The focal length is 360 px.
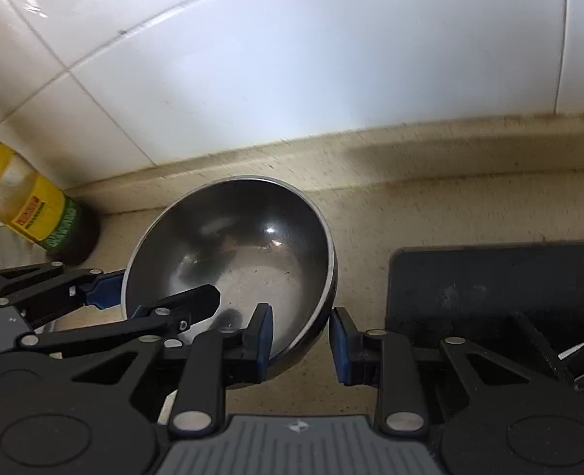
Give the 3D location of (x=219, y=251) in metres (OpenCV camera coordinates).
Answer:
(-0.039, 0.007, 0.194)

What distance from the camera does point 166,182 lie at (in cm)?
30.8

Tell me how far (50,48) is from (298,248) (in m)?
0.23

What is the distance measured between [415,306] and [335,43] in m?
0.16

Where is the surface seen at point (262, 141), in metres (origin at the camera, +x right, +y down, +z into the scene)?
(-0.023, -0.072, 0.267)

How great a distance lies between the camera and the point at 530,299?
0.18 m

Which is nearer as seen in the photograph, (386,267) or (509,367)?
(509,367)

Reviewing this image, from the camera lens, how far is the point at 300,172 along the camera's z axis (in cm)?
26.9

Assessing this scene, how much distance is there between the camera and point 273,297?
17.4 centimetres

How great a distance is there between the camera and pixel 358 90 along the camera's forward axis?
0.689 ft

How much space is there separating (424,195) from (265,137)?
0.12 metres

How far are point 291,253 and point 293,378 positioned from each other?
0.288 ft

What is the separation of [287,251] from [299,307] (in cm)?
3.1

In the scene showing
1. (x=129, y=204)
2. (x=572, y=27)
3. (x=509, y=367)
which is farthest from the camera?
(x=129, y=204)

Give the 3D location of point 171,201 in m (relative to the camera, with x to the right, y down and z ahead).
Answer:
(-0.115, -0.034, 0.334)

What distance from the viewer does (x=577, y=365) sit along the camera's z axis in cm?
13.9

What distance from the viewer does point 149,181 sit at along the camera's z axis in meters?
0.31

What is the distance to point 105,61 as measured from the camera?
21.0 centimetres

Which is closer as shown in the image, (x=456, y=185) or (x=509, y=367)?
(x=509, y=367)

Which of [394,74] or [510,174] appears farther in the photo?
[510,174]

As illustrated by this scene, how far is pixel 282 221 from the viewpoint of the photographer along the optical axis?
0.18 metres

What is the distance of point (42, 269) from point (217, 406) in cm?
16.9

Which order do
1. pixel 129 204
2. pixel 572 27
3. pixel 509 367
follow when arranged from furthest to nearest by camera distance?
pixel 129 204 > pixel 572 27 > pixel 509 367
